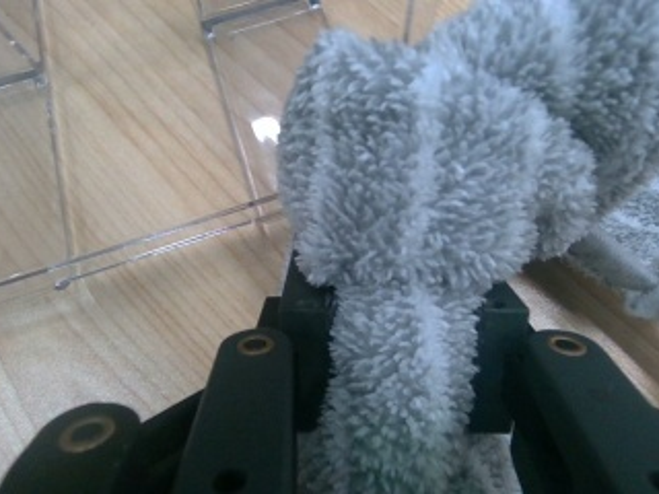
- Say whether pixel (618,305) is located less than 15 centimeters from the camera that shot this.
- Yep
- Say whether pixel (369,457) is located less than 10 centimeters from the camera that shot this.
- Yep
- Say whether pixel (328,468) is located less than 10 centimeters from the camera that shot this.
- Yep
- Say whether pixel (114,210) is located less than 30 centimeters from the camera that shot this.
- Yep
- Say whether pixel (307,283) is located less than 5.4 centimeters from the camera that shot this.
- Nope
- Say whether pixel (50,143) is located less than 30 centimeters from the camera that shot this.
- Yep
